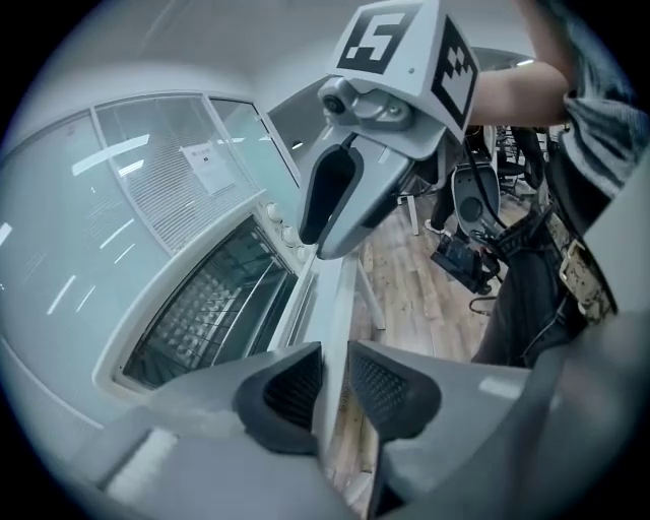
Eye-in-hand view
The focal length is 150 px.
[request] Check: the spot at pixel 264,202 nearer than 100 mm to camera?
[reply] No
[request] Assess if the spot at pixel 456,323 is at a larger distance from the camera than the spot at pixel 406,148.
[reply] Yes
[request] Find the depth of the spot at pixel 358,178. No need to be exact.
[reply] 93 mm
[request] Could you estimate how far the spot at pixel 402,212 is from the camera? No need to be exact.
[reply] 1866 mm
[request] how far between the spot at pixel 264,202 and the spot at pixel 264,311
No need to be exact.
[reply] 224 mm
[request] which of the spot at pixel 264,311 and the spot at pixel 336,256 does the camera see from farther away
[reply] The spot at pixel 264,311
